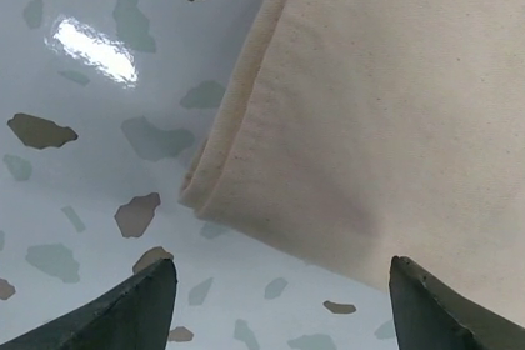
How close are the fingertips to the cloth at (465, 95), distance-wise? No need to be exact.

0.08 metres in a straight line.

